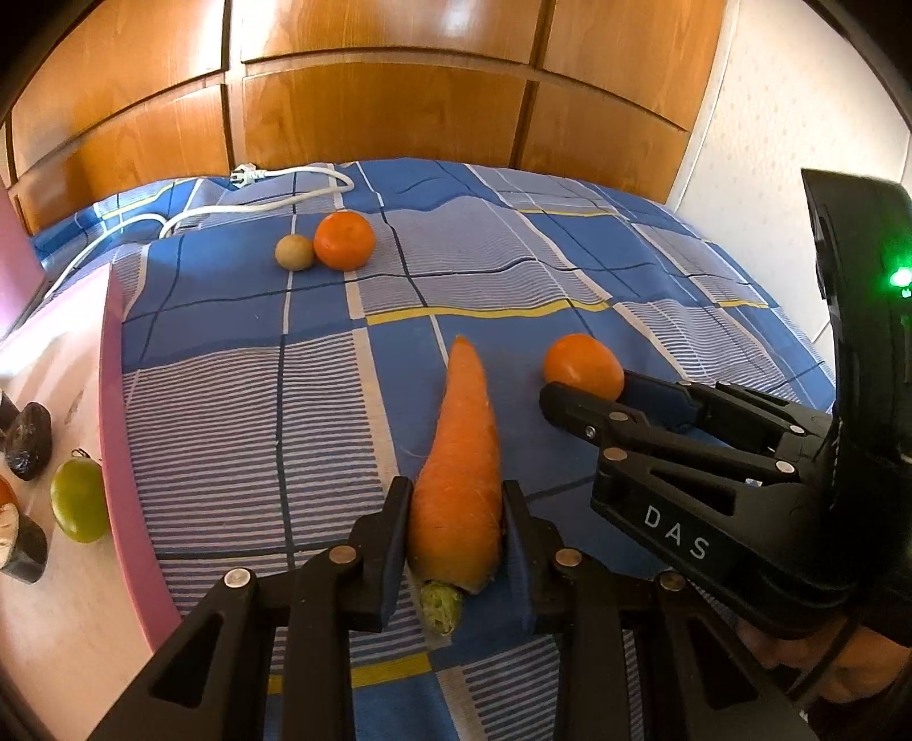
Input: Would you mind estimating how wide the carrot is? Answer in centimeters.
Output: Around 2.7 centimetres
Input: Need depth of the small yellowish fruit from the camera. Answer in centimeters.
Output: Around 19.3 centimetres
